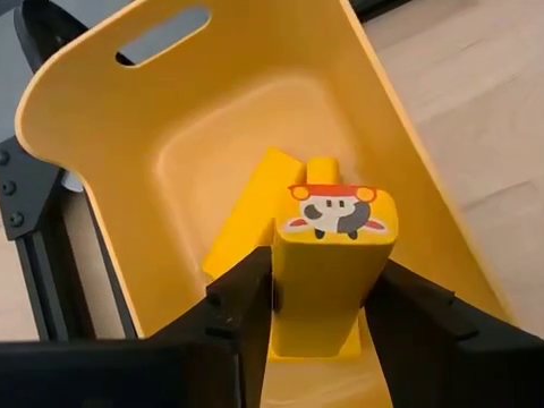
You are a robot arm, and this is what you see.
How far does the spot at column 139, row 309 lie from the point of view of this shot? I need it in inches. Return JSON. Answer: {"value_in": 6.5}
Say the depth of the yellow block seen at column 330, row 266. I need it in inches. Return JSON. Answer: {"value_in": 3.1}
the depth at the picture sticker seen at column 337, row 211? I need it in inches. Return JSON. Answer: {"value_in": 3.0}
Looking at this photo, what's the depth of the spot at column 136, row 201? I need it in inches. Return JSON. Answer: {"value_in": 7.5}
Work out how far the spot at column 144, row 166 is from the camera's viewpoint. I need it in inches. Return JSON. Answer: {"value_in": 8.0}
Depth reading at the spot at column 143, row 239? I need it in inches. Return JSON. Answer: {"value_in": 7.2}
